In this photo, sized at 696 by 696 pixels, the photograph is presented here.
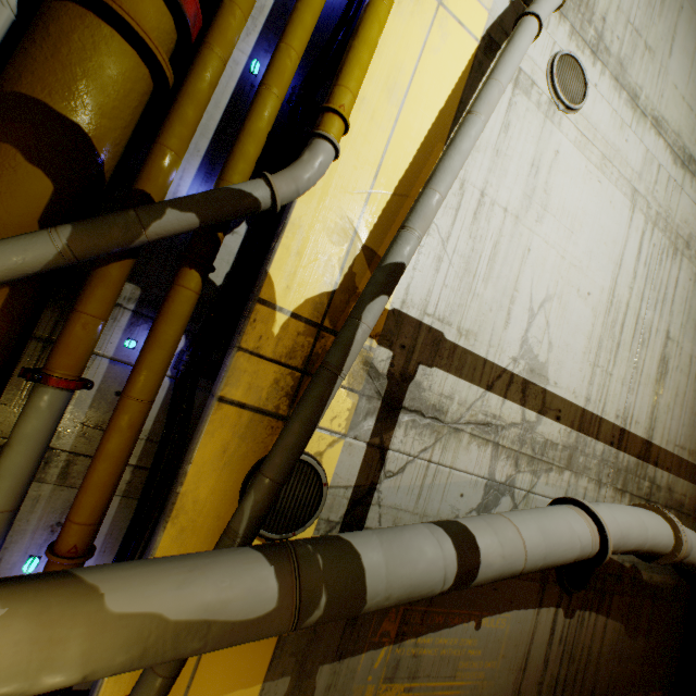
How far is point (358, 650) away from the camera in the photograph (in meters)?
3.61

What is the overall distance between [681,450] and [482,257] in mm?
5803

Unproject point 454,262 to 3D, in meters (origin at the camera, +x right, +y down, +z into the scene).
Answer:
(1.26, -1.01, 4.12)

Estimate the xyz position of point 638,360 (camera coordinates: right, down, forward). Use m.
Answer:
(4.85, 0.21, 5.80)

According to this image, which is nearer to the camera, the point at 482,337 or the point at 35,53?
the point at 35,53

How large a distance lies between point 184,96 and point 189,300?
1.72 m

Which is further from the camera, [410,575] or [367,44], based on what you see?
[367,44]

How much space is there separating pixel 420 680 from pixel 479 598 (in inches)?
43.5

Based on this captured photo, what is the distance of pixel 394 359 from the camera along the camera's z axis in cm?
378

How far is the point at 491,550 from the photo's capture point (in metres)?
2.76

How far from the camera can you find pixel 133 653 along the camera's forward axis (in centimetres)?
171

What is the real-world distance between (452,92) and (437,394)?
11.6 ft

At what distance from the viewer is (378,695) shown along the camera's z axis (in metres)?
3.72

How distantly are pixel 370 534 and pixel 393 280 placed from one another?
209 cm

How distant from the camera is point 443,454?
407 cm

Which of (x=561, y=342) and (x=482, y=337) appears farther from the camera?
(x=561, y=342)

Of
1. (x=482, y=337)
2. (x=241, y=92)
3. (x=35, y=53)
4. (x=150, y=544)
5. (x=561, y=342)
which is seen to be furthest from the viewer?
(x=561, y=342)

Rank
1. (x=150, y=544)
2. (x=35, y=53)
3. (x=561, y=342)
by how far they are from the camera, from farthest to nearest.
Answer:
(x=561, y=342) > (x=150, y=544) > (x=35, y=53)

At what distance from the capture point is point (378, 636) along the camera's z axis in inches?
146

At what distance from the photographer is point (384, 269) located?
3166 millimetres

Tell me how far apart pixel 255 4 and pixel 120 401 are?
412cm

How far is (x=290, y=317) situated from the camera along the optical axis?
3.29 meters

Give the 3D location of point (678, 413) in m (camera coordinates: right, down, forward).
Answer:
(6.03, 1.20, 6.36)
